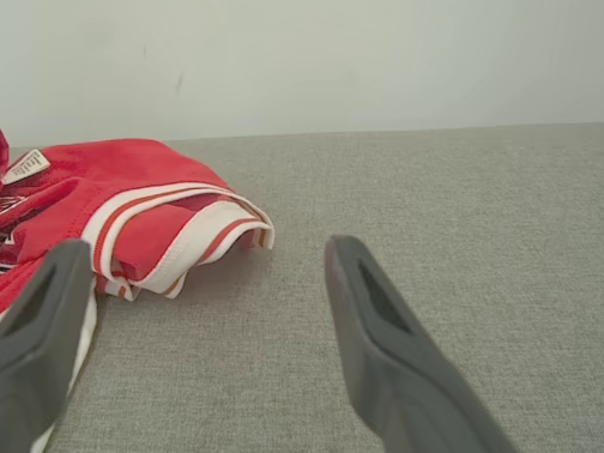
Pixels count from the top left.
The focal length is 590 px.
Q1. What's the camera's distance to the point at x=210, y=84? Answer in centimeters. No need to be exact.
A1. 64

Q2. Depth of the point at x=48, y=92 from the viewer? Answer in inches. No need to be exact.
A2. 25

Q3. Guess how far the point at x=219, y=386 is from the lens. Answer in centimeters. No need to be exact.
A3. 26

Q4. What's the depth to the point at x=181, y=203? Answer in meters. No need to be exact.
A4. 0.29

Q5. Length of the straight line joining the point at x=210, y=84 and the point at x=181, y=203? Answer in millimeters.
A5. 379

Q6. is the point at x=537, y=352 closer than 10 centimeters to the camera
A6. No.

